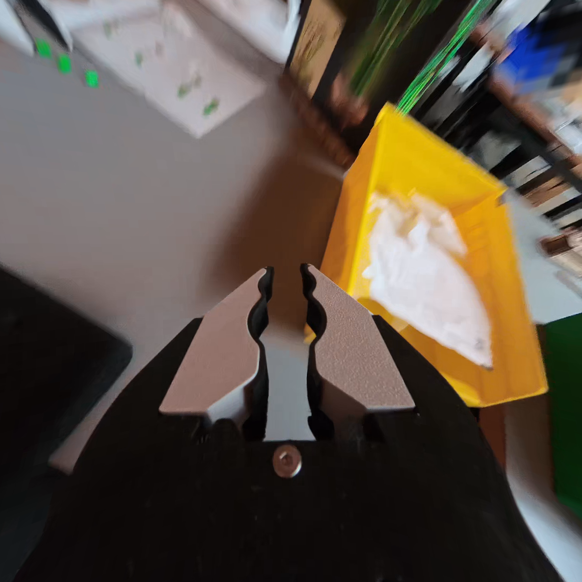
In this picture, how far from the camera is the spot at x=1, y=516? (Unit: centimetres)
Depth: 13.6 cm.

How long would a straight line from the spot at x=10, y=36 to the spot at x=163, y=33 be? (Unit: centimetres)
Approximately 25.6 cm.

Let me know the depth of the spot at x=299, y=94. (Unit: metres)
0.385 m.

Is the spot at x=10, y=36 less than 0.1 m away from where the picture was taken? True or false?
false

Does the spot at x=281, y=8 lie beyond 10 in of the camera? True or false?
true

